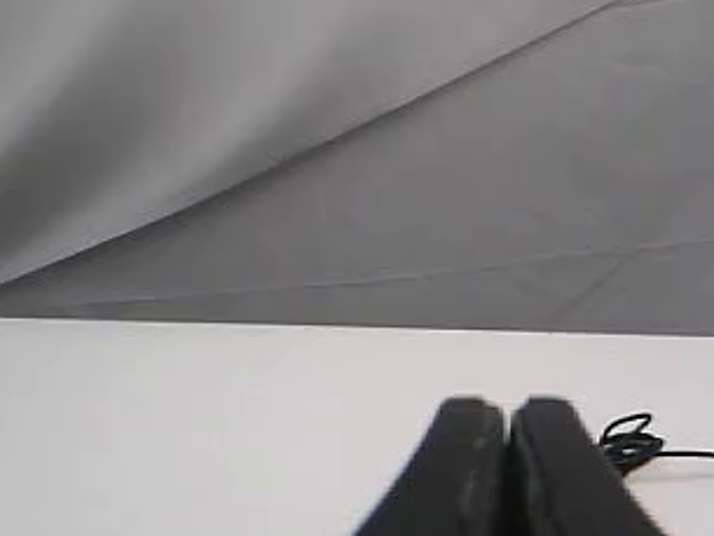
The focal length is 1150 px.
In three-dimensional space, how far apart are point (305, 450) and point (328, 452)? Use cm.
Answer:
1.4 cm
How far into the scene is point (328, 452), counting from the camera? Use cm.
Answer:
61.5 cm
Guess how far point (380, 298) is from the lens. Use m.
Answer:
1.273 m
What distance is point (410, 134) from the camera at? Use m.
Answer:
1.202 m
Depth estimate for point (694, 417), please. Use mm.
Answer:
603 mm
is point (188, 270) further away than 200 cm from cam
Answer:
no
